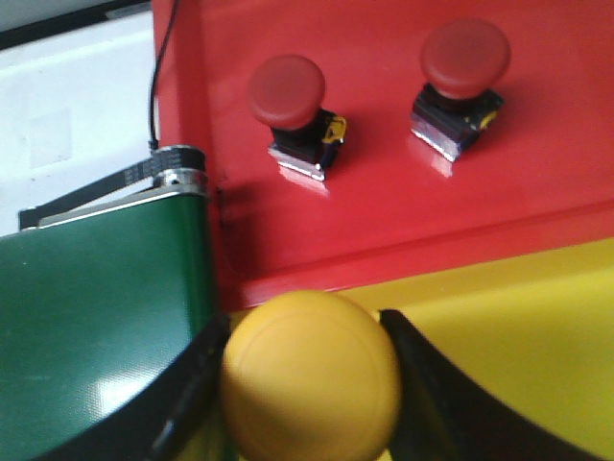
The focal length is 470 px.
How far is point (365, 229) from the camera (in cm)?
26.8
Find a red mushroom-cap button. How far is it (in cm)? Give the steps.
Pixel: (465, 53)
Edge pixels: (433, 84), (497, 27)
Size in pixels = sqrt((497 - 433)^2 + (84 - 27)^2) = 86 px
Actual size: about 3.7 cm
Distance from the camera = focal length * actual size / size in pixels = 470 * 3.7 / 86 = 20.2 cm
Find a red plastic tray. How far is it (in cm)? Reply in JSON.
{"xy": [395, 215], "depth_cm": 26.8}
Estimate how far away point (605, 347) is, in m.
0.233
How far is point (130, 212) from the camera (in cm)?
22.2
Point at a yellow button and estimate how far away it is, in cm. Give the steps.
Pixel: (312, 379)
Edge pixels: (222, 376), (399, 376)
Size in pixels = 399 - 222 = 177 px
Actual size: about 3.4 cm
Distance from the camera = focal length * actual size / size in pixels = 470 * 3.4 / 177 = 9.0 cm
